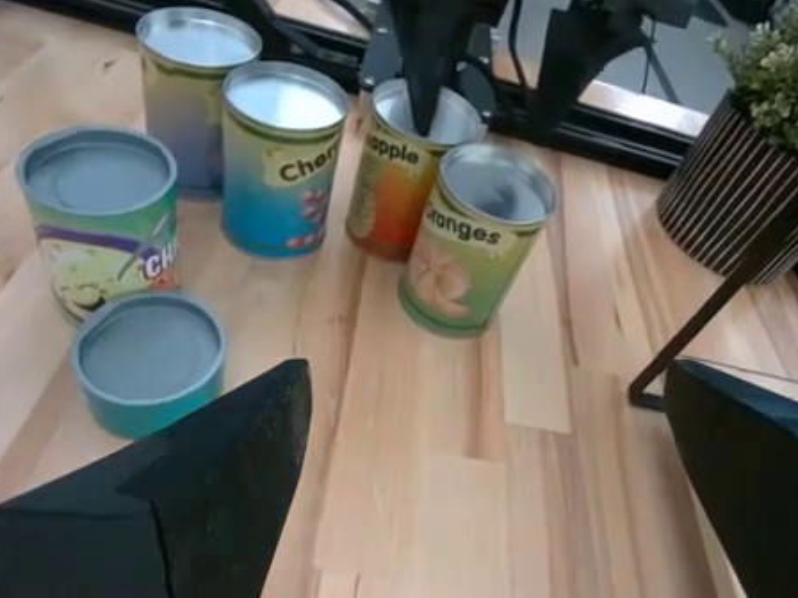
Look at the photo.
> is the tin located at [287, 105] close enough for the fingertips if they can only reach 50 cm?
Yes.
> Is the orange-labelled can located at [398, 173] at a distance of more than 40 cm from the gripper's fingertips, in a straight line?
No.
